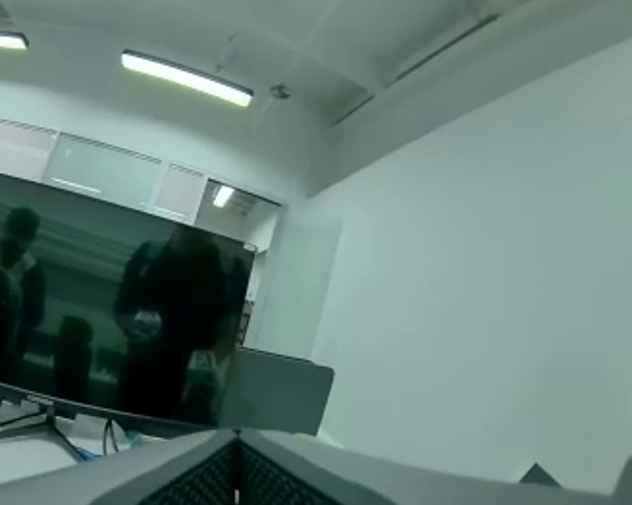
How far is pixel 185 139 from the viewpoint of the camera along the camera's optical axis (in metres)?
2.807

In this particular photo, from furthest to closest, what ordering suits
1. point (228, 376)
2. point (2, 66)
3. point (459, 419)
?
point (2, 66) → point (459, 419) → point (228, 376)

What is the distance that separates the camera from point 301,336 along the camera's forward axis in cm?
256.9

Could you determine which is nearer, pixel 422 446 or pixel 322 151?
pixel 422 446

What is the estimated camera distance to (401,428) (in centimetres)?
144.3

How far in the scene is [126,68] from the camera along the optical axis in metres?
2.511

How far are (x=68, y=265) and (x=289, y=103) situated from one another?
11.849 ft

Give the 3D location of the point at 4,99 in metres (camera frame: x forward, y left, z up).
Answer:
(1.818, 3.114, 1.827)

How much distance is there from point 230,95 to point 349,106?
1598 mm

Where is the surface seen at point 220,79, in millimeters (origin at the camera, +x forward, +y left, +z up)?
(2202, 722, 1475)

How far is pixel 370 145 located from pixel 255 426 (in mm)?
2911

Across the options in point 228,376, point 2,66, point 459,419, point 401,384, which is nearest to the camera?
point 228,376

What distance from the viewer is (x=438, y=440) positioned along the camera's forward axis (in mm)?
1256

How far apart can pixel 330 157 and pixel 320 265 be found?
1.624 m

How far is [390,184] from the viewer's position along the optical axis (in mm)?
2208

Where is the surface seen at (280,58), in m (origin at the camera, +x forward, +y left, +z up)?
(2.825, 0.278, 2.046)

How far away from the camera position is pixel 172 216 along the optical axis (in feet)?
8.838

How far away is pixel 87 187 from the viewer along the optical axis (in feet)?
7.485

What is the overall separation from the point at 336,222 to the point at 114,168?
2.249 m

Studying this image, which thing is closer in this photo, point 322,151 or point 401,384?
point 401,384

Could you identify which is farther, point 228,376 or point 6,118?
point 6,118

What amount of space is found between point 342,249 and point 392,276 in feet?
2.107

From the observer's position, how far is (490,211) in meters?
1.469
